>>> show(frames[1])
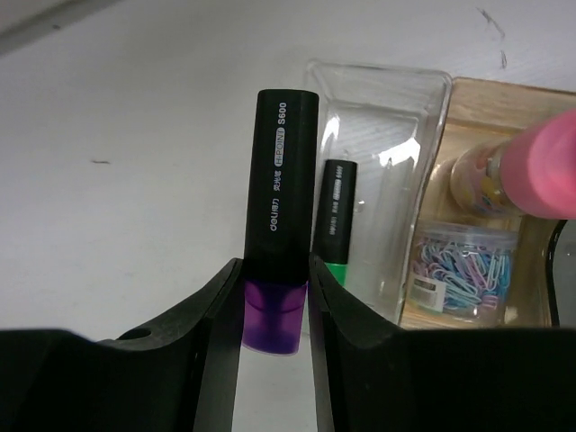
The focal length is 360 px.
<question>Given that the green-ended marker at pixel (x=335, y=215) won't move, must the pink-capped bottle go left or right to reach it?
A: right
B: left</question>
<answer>B</answer>
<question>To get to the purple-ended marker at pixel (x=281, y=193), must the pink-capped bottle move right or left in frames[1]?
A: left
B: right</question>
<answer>A</answer>
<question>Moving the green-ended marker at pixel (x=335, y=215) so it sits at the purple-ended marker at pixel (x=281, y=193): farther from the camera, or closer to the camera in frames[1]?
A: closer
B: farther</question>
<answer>A</answer>
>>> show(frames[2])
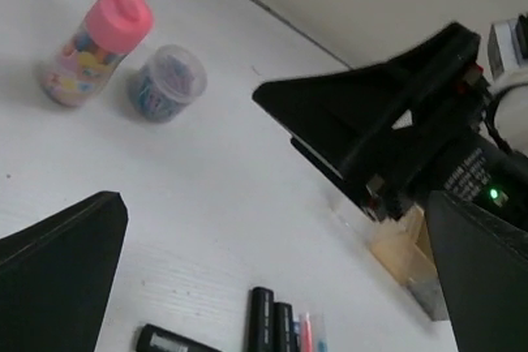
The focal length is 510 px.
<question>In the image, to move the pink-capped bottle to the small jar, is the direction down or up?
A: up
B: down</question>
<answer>B</answer>
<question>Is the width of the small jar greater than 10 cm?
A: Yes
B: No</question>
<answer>B</answer>
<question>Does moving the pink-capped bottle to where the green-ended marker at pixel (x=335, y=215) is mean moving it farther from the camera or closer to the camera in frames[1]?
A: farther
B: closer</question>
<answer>A</answer>
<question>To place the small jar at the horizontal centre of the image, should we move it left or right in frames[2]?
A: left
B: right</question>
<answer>B</answer>
